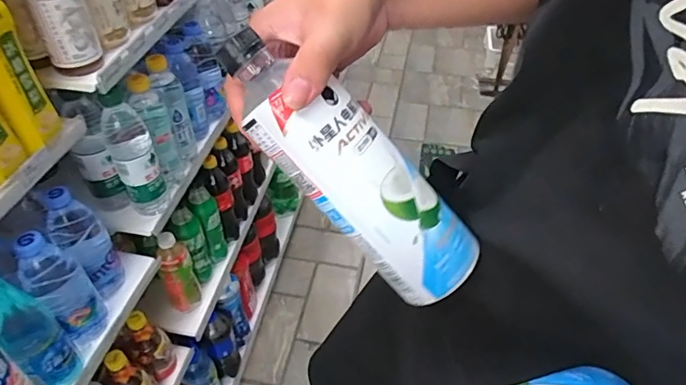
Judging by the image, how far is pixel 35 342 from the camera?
0.62m

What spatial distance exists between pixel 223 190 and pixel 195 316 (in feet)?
0.90

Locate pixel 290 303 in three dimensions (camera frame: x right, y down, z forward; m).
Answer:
(-0.171, 0.359, 1.606)

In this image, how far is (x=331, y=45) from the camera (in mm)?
290

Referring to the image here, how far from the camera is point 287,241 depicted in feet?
5.65

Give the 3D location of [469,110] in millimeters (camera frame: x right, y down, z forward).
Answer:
(618, -402, 2427)

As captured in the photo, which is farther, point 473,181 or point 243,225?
point 243,225

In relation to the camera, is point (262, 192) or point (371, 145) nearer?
point (371, 145)

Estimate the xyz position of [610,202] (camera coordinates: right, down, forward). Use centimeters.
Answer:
(13.8, 0.5, 25.6)

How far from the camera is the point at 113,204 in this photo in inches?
32.52

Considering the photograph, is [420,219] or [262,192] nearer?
[420,219]

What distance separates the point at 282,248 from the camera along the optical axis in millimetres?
1676

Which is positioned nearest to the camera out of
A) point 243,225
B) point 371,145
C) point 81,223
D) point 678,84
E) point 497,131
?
point 678,84

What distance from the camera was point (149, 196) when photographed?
2.633ft

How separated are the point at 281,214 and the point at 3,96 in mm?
1197

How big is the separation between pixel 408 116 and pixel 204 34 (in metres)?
1.61

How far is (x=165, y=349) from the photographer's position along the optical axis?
3.142 feet

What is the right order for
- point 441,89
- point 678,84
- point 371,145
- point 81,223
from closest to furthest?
1. point 678,84
2. point 371,145
3. point 81,223
4. point 441,89

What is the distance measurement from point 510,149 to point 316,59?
5.84 inches

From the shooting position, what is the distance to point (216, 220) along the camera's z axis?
3.491ft

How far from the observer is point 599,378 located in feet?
0.83

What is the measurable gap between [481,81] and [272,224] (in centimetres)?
155.8
